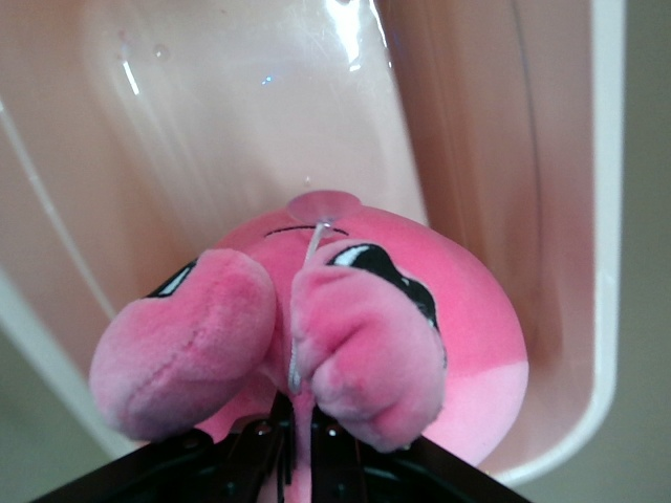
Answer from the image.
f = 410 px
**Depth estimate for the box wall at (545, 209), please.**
~24.1 centimetres.

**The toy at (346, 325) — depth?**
~11.3 centimetres.

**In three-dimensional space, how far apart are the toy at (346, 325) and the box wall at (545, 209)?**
~18.3 centimetres.

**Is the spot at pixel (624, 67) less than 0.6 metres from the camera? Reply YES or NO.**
YES.

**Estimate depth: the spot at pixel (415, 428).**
~10.6 centimetres.

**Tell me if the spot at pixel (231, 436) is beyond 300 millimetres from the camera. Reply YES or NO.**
NO.

